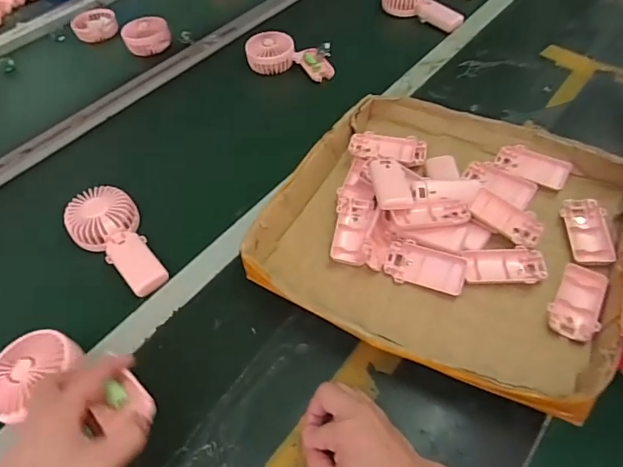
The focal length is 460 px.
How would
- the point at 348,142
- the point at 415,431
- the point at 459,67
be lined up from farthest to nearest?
the point at 459,67 > the point at 348,142 > the point at 415,431

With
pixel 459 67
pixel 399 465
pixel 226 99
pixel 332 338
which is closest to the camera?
pixel 399 465

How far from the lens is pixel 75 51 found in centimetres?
95.4

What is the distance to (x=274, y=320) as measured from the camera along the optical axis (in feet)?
1.774

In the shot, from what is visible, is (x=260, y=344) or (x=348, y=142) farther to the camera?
(x=348, y=142)

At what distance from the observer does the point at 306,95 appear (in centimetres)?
87.8

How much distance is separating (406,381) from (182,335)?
25.9 centimetres

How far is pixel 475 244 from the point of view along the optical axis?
0.563m

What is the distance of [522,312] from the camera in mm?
497

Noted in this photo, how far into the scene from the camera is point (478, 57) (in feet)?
2.660

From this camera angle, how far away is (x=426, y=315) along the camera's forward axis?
1.699 ft

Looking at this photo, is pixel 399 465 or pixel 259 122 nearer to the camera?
pixel 399 465

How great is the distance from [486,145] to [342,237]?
0.258m

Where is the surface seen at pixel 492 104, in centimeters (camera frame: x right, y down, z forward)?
(29.5, -21.0, 73.5)

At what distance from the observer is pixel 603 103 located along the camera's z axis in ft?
2.364

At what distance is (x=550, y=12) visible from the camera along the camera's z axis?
0.879 metres

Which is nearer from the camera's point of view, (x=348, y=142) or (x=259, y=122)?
(x=348, y=142)

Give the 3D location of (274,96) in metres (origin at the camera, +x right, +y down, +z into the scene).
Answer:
(-0.070, -0.263, 0.886)

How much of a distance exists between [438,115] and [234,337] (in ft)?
1.404

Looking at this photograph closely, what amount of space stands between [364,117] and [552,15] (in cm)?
49.3

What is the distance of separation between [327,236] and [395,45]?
46.3 cm

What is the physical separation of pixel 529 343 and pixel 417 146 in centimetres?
31.0

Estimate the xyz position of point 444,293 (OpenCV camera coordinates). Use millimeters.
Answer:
(154, 69, 527)
